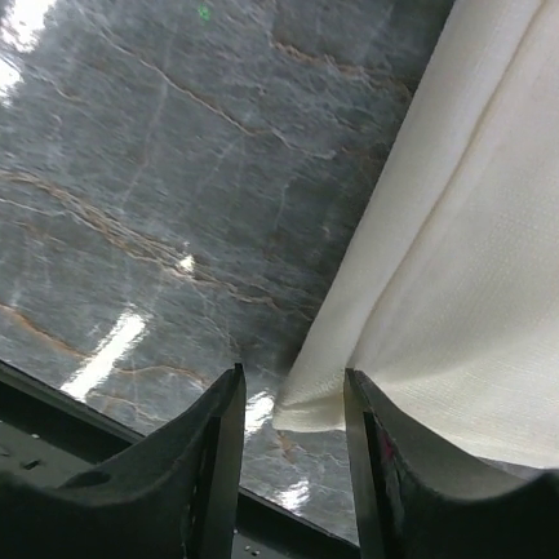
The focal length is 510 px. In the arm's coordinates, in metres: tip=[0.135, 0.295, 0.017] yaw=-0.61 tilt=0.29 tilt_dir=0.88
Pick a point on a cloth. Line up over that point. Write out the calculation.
Cloth: at (523, 293)
Going straight down, the gripper lands at: (294, 365)
Gap right in the picture ≈ 0.065 m
Gap up in the picture ≈ 0.026 m
Picture right, in the arm's axes = (cos(yaw), sin(yaw)) = (cos(-0.61), sin(-0.61)) = (0.820, -0.573)
Picture up, in the arm's axes = (-sin(yaw), cos(yaw)) = (0.573, 0.820)
Move = gap right · picture right + gap up · picture up = 0.065 · (0.820, -0.573) + 0.026 · (0.573, 0.820) = (0.068, -0.016) m
Target = tip + move = (0.135, 0.295) + (0.068, -0.016) = (0.203, 0.279) m
Length of the move = √(0.068² + (-0.016)²) = 0.070 m
Already lined up (within 0.02 m)? 0.070 ≥ 0.02, so no
